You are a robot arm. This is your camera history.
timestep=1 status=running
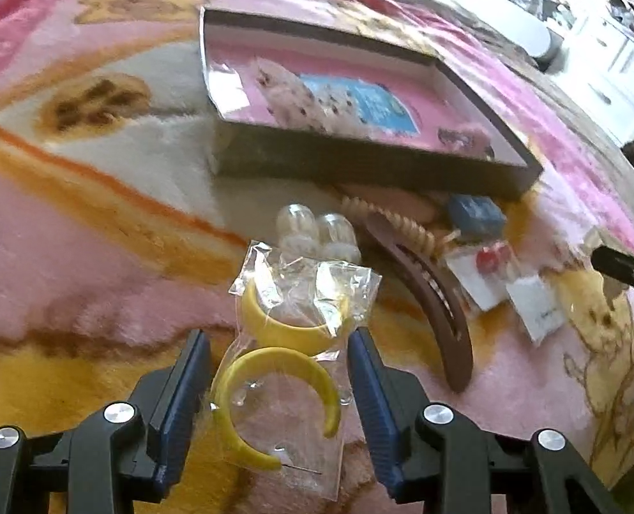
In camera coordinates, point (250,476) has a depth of 13.0cm.
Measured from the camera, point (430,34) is 64.6cm away.
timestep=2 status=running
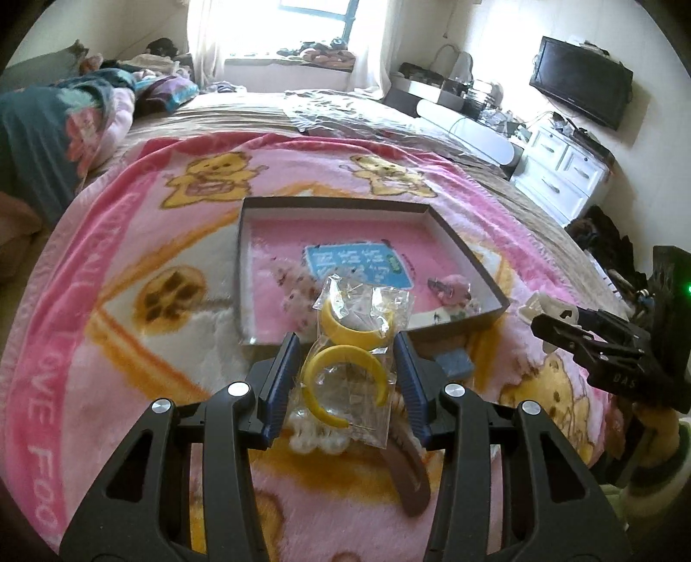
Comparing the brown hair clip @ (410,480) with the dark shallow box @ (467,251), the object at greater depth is the dark shallow box.
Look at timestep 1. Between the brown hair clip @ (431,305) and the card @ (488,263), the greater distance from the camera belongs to the card.
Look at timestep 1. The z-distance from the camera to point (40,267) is 15.7cm.
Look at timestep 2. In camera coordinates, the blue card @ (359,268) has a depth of 32.4cm.
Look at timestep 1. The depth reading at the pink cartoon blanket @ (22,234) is 16.4cm.
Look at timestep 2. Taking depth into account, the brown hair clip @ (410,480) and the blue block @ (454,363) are 12.0cm apart.
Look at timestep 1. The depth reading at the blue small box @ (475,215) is 26.0cm.
